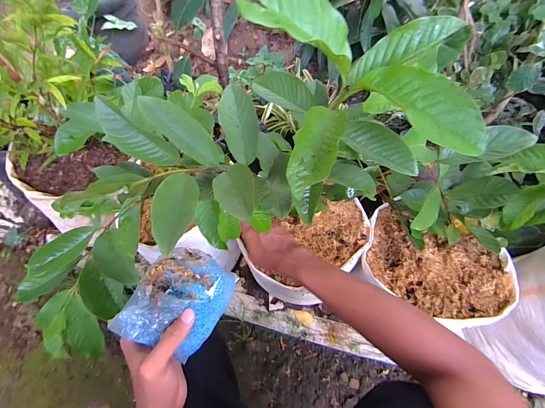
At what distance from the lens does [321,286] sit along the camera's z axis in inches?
15.67

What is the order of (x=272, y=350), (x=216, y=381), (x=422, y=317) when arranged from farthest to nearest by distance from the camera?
(x=272, y=350) → (x=216, y=381) → (x=422, y=317)

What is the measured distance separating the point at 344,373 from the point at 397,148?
24.11 inches

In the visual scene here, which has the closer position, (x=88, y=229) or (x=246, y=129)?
(x=246, y=129)

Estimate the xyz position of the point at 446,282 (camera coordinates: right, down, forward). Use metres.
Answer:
(0.338, 0.153, 0.536)

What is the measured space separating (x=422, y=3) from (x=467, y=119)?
0.68 metres

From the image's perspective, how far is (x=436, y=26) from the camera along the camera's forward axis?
25.1 cm

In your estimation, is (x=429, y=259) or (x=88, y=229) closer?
(x=88, y=229)

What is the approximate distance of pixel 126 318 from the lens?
0.907ft

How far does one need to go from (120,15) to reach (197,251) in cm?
118.1

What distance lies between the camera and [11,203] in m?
0.92

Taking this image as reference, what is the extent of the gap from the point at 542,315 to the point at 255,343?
0.59 meters

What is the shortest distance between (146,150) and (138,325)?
0.19m

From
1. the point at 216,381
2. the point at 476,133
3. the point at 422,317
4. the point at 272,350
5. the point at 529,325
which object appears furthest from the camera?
the point at 272,350

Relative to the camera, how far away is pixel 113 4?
3.238 ft

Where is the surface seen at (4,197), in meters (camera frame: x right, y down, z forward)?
(-0.888, -0.023, 0.919)

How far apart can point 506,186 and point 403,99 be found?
26.5cm

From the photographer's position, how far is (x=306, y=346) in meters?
0.71

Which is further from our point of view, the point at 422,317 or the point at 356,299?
the point at 356,299

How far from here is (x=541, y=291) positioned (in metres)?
0.52

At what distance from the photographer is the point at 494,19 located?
2.274 feet

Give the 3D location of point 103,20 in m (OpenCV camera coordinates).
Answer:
(-0.599, -0.648, 0.978)

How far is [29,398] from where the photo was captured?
2.102 feet
